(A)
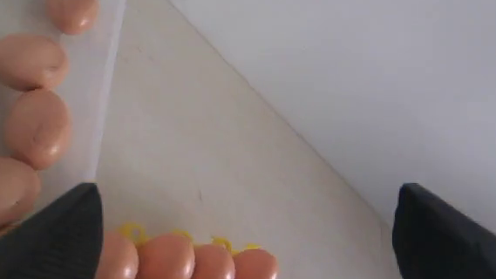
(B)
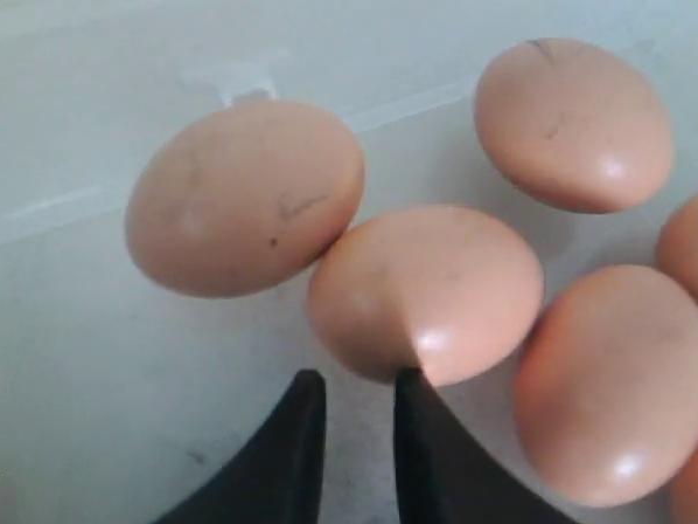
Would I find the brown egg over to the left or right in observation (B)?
right
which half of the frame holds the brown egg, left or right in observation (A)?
left
